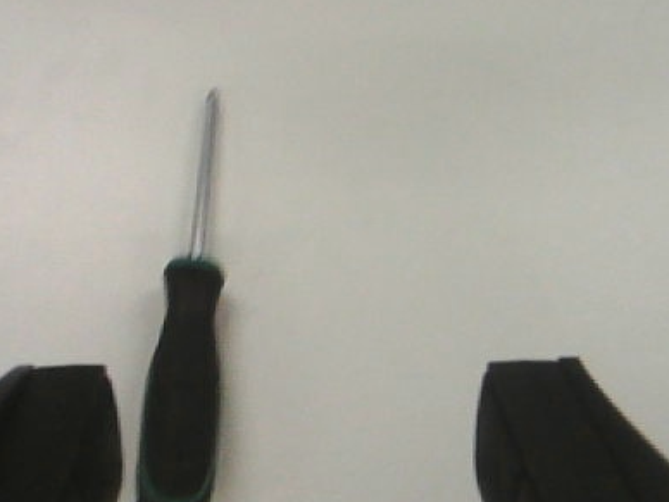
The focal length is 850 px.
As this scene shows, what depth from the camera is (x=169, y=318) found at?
1.075 ft

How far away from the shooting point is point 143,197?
383 millimetres

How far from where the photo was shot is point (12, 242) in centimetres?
36.7

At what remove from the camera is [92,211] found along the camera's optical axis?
1.238ft

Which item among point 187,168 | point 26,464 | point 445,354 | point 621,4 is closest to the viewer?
point 26,464

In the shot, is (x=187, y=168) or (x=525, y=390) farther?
(x=187, y=168)

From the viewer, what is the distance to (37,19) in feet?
1.39

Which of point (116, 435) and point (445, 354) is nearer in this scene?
point (116, 435)

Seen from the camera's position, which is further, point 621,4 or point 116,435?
point 621,4

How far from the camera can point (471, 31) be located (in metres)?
0.45

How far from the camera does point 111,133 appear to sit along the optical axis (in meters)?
0.40

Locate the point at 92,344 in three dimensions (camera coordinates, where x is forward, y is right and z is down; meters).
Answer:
(0.350, -0.099, 0.038)

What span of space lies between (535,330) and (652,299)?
0.06 metres

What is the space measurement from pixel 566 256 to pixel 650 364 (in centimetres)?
5.7

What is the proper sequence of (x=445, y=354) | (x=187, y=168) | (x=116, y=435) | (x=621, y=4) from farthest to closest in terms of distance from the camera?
(x=621, y=4)
(x=187, y=168)
(x=445, y=354)
(x=116, y=435)

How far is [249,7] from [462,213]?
0.518 feet

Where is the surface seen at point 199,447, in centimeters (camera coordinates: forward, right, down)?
(29.2, -4.6, 6.6)

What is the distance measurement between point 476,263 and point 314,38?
14.6 cm

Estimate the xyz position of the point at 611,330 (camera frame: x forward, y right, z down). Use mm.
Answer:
(377, 119, 34)

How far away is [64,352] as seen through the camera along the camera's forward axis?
0.35 meters

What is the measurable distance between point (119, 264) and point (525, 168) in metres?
0.20

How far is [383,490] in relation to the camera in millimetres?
333

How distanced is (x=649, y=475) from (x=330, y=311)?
278mm
